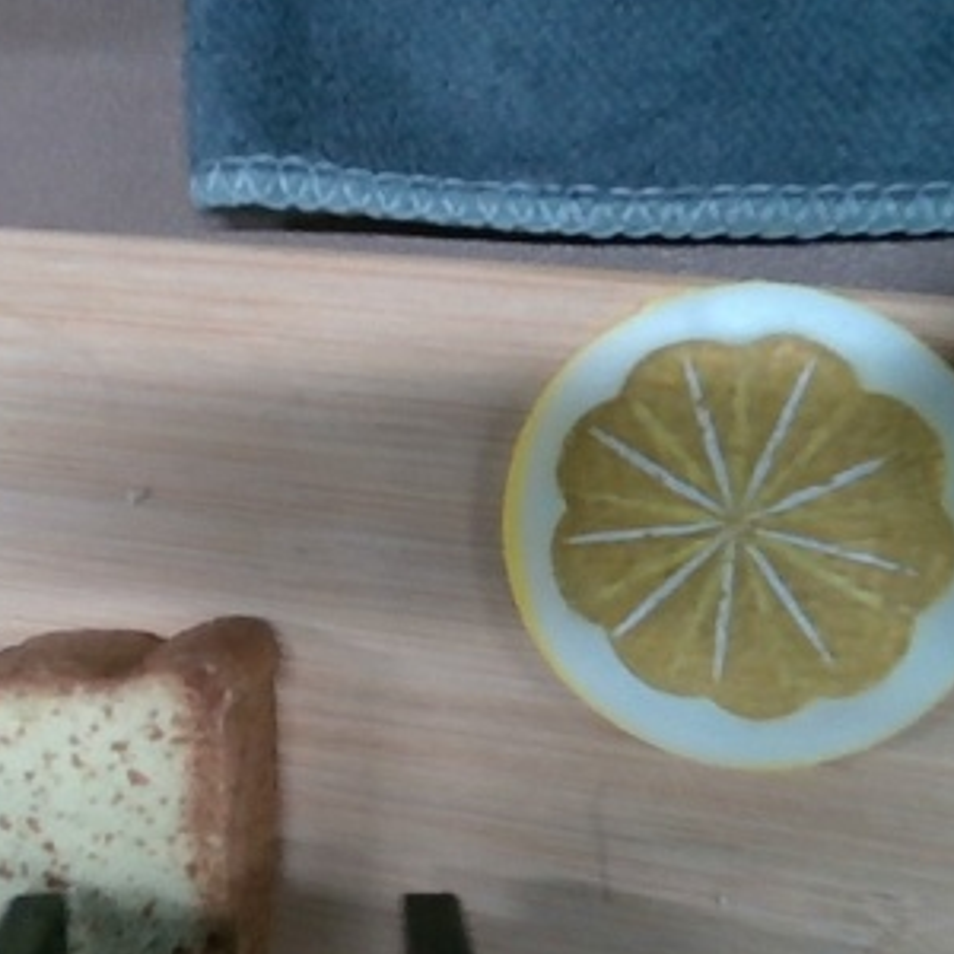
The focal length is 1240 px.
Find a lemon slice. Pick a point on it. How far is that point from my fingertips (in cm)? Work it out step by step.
Where the fingertips would meet: at (234, 952), depth ≈ 16.4 cm
Lemon slice: at (764, 491), depth ≈ 14.6 cm
Forward = object depth − fingertip depth = 14.6 − 16.4 = -1.8 cm
Right of the fingertips ≈ 6.4 cm
Down from the fingertips ≈ -6.1 cm
Distance = √(forward² + right² + down²) = √((-1.8)² + 6.4² + (-6.1)²) = 9.0 cm
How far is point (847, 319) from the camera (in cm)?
14.1
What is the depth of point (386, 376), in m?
0.159
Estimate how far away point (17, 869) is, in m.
0.163
